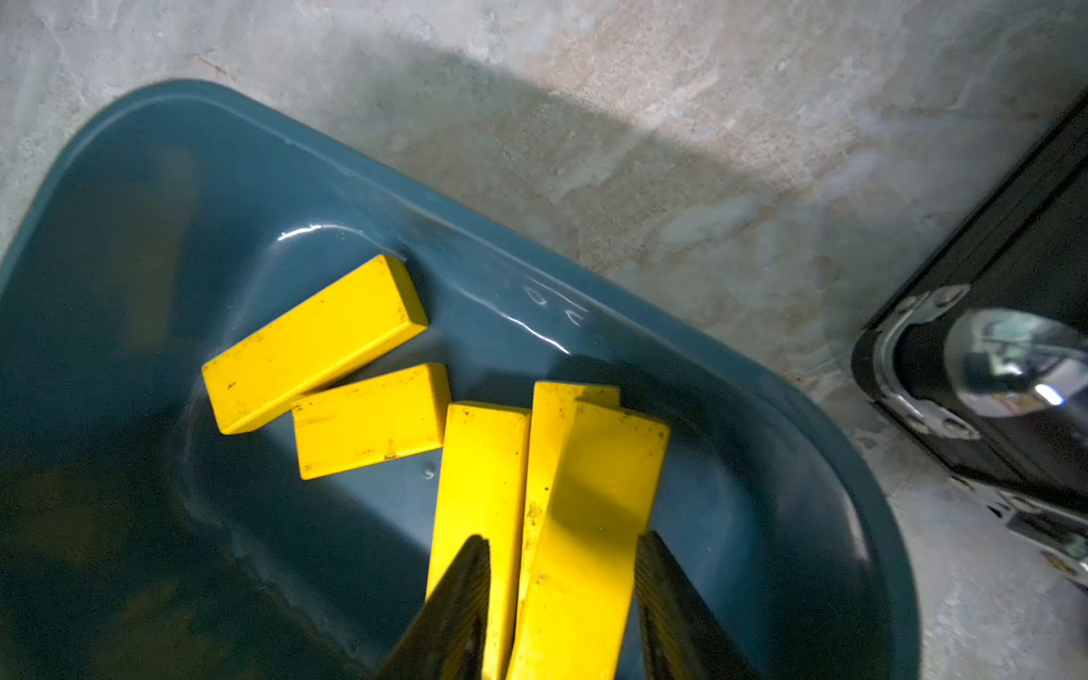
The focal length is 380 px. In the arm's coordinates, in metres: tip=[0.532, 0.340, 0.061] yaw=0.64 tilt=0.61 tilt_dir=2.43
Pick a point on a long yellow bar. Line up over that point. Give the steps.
Long yellow bar: at (481, 477)
Going straight down, the gripper lands at: (558, 536)
Gap right in the image ≈ -0.026 m
Gap up in the image ≈ 0.012 m
Image right, in the arm's axes = (cos(yaw), sin(yaw)) = (cos(0.64), sin(0.64)) = (0.802, 0.597)
Image up, in the arm's axes = (-sin(yaw), cos(yaw)) = (-0.597, 0.802)
Move = gap right × image right + gap up × image up = -0.026 × (0.802, 0.597) + 0.012 × (-0.597, 0.802) = (-0.028, -0.006) m
New position = tip + move = (0.532, 0.340) + (-0.028, -0.006) = (0.504, 0.334) m
Length of the move = √((-0.028)² + (-0.006)²) = 0.029 m
Already lined up (within 0.02 m)? 0.029 ≥ 0.02, so no
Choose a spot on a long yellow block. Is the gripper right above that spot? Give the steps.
Long yellow block: at (364, 315)
Going straight down, the gripper lands at: (558, 536)
Gap right in the image ≈ -0.073 m
Gap up in the image ≈ 0.063 m
Image right, in the arm's axes = (cos(yaw), sin(yaw)) = (cos(0.64), sin(0.64)) = (0.802, 0.597)
Image up, in the arm's axes = (-sin(yaw), cos(yaw)) = (-0.597, 0.802)
Move = gap right × image right + gap up × image up = -0.073 × (0.802, 0.597) + 0.063 × (-0.597, 0.802) = (-0.096, 0.007) m
New position = tip + move = (0.532, 0.340) + (-0.096, 0.007) = (0.436, 0.347) m
Length of the move = √((-0.096)² + 0.007²) = 0.096 m
Lined up (within 0.02 m)? 0.096 ≥ 0.02, so no
